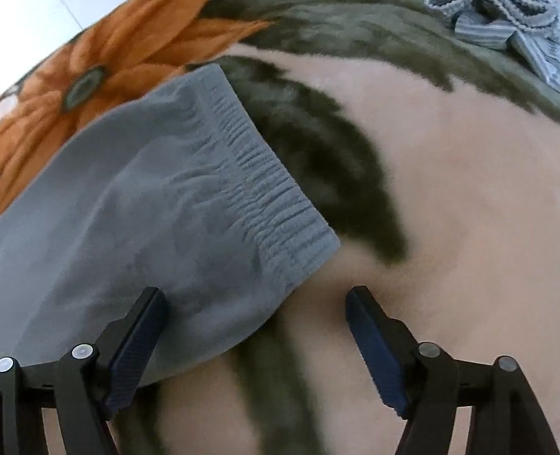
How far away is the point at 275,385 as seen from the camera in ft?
0.34

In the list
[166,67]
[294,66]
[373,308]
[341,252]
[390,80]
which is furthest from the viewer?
[166,67]

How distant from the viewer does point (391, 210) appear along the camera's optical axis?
0.12 metres

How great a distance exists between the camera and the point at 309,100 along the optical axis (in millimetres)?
168

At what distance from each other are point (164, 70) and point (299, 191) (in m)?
0.26

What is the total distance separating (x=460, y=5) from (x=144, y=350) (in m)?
0.30

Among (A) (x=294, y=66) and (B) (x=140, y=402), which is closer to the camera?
(B) (x=140, y=402)

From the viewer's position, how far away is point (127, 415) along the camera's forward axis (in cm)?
10.5

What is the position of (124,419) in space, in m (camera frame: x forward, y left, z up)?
(0.104, 0.070, -0.092)

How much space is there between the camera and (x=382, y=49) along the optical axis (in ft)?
0.59

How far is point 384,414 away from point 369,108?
0.15m

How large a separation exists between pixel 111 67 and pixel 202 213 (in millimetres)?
321

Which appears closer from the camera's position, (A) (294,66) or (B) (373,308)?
(B) (373,308)

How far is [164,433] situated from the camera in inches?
3.96

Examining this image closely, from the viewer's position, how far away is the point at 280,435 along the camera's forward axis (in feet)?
0.32

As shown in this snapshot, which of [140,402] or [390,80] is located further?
[390,80]

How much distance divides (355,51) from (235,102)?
4.40 inches

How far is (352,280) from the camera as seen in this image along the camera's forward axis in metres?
0.11

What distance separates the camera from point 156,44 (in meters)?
0.29

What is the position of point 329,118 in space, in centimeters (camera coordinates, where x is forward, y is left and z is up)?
(15.7, -2.8, 6.0)

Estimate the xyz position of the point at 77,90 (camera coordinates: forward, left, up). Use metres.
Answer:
(0.296, 0.265, 0.180)

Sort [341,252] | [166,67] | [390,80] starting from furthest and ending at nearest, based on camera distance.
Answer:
[166,67]
[390,80]
[341,252]

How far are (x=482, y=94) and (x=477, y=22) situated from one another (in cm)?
8.9
